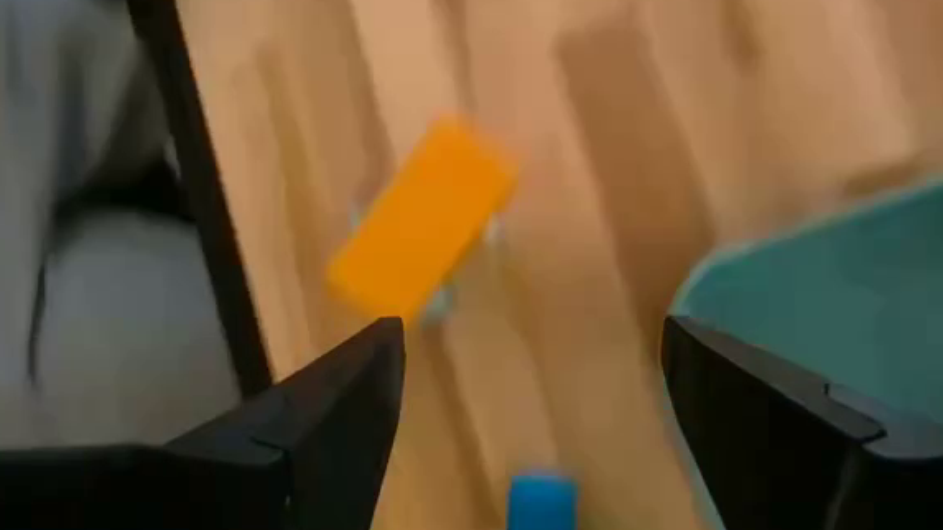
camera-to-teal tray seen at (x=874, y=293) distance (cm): 22.5
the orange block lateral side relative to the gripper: left
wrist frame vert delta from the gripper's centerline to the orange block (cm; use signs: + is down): -0.9
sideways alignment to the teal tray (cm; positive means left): -15.2
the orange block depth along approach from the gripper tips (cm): 5.1
